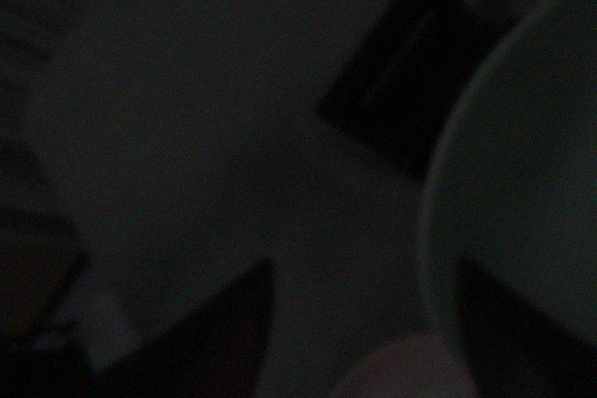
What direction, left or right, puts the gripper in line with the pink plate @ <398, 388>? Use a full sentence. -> To line up with the pink plate @ <398, 388>, the gripper must shift right.
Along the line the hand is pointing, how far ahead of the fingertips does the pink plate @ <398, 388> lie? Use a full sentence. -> The approach depth from the fingertips to the pink plate @ <398, 388> is about 128 mm.
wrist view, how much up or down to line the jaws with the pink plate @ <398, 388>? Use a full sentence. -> In the wrist view, the vertical jog that puts the tool tip in line with the pink plate @ <398, 388> is 171 mm down.
